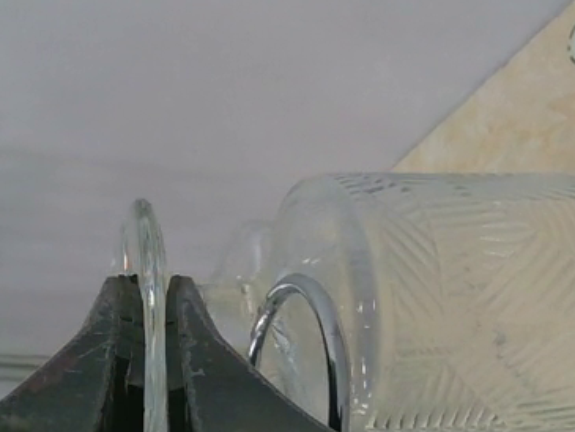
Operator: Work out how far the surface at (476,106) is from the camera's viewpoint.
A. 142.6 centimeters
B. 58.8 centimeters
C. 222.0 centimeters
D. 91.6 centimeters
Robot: B
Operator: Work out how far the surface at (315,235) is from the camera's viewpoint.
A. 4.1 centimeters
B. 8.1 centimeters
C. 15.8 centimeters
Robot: C
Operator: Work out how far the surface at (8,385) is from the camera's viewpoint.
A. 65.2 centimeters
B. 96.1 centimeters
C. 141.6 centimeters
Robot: B
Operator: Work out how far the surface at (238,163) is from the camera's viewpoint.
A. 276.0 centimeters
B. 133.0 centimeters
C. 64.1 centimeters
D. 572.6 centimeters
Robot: C
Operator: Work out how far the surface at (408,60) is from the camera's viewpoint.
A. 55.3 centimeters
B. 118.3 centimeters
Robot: A
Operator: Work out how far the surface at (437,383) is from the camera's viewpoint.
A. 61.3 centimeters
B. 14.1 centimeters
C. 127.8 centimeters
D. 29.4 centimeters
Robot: B
